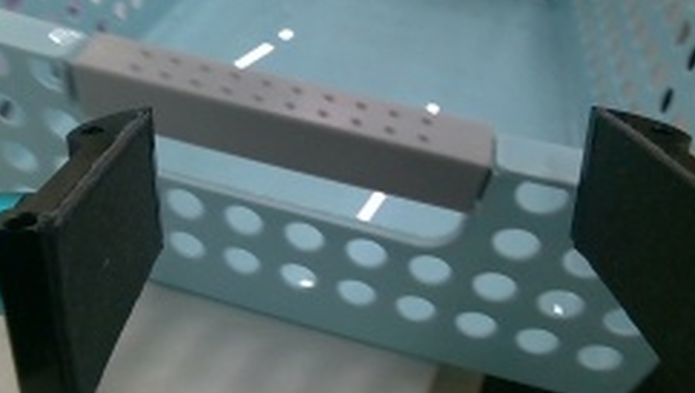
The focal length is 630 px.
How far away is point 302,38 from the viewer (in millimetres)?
302

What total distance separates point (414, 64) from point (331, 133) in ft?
0.591

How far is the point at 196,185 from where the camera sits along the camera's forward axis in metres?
0.155

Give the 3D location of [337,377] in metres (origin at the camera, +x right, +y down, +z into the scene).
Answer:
(-0.003, 0.048, 0.171)

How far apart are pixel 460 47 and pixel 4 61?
0.754ft

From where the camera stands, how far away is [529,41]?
1.088 feet

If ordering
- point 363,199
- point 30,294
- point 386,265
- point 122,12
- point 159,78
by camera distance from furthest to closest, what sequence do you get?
1. point 122,12
2. point 363,199
3. point 386,265
4. point 159,78
5. point 30,294

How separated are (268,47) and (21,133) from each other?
15.1cm

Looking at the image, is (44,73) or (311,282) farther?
(311,282)

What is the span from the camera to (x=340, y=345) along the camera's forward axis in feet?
0.585

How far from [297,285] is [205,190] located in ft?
0.121

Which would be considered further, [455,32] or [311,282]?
[455,32]

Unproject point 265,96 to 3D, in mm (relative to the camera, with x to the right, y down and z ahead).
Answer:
(-18, -22, 132)

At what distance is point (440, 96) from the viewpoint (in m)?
0.280

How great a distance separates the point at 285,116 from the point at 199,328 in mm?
76

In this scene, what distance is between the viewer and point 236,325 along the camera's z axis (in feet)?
0.582

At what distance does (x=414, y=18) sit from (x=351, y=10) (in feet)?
0.113

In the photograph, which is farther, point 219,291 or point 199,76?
point 219,291

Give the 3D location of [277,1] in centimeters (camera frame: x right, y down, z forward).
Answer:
(-3.8, -10.5, 32.7)

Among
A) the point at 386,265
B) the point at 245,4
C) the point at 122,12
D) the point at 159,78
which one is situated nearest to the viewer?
the point at 159,78

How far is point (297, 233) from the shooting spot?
0.159 metres

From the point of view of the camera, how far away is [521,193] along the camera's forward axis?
128mm

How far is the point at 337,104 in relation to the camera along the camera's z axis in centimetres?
13.2
